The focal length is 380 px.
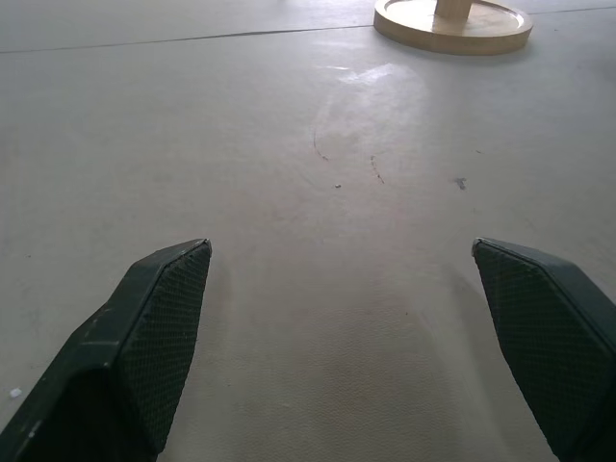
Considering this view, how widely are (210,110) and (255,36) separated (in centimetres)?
12.2

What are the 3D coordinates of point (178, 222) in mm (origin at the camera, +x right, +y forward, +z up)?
(-47, 136, 3)

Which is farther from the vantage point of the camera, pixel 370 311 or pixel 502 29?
pixel 502 29

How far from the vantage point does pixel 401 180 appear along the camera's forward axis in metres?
0.158

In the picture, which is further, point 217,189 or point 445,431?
point 217,189

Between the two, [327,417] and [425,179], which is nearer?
[327,417]

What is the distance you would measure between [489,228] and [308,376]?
8.6 cm

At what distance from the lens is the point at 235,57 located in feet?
0.821

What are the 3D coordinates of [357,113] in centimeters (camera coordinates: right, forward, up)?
(2.5, 19.9, 6.3)

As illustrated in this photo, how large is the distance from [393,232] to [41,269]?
0.384 ft

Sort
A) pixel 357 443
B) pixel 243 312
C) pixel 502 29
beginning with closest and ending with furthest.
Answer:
1. pixel 357 443
2. pixel 243 312
3. pixel 502 29

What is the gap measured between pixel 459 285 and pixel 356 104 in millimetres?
124

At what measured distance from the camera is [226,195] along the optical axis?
14.8 centimetres

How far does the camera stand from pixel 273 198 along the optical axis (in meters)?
0.149

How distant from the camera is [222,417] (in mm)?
91

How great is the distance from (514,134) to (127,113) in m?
0.193

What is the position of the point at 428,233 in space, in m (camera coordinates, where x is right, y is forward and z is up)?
(0.043, 0.136, 0.000)

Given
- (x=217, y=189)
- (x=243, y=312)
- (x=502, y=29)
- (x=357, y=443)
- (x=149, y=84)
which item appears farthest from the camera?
(x=502, y=29)

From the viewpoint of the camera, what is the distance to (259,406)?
93mm

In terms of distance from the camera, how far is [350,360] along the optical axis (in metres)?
0.102

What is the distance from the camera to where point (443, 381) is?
0.098 metres

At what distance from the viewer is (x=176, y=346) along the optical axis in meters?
0.076

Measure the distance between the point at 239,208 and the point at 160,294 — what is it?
0.077m
